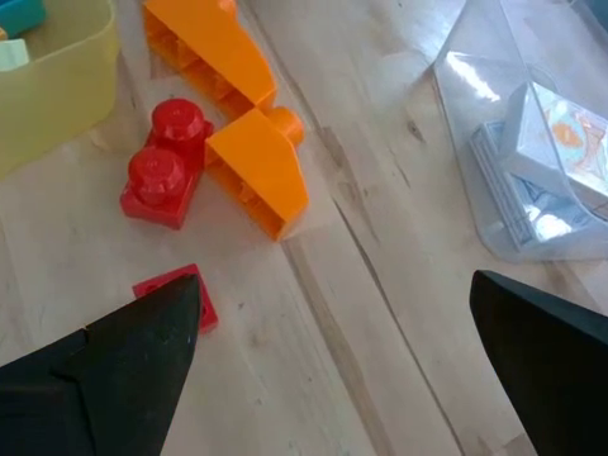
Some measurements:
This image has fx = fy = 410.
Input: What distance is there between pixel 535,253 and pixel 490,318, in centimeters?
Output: 20.3 cm
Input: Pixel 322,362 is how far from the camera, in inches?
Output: 8.7 in
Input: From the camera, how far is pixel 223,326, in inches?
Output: 8.6 in
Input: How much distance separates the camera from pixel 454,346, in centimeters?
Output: 24.3 cm
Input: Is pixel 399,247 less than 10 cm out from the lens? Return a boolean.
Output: False
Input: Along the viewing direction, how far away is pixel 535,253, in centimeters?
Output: 27.0 cm
